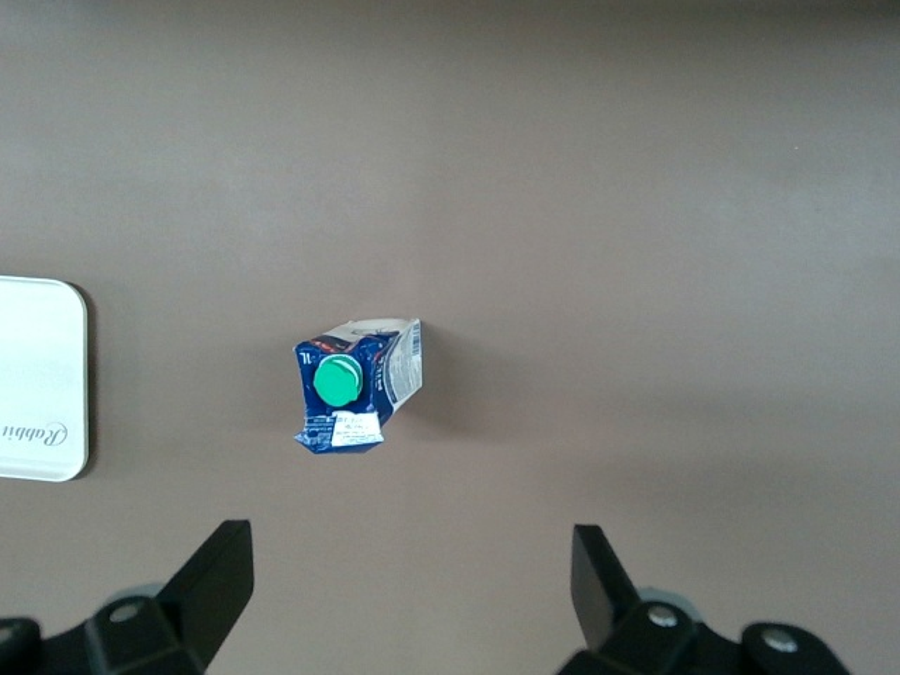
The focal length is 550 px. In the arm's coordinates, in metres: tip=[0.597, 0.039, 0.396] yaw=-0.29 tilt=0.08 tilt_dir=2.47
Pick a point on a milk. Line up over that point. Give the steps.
Milk: at (352, 391)
Going straight down, the gripper lands at: (466, 363)
Gap right in the image ≈ -0.069 m
Gap up in the image ≈ 0.008 m, after correcting for the viewing angle (in raw pixels, the point is below the landing spot)
Image right, in the arm's axes = (cos(yaw), sin(yaw)) = (cos(-0.29), sin(-0.29)) = (0.958, -0.286)
Image up, in the arm's axes = (-sin(yaw), cos(yaw)) = (0.286, 0.958)
Move = gap right × image right + gap up × image up = -0.069 × (0.958, -0.286) + 0.008 × (0.286, 0.958) = (-0.064, 0.027) m
New position = tip + move = (0.597, 0.039) + (-0.064, 0.027) = (0.533, 0.066) m
Distance to move = √((-0.064)² + 0.027²) = 0.069 m
Lined up before the move (within 0.02 m)? 0.069 ≥ 0.02, so no
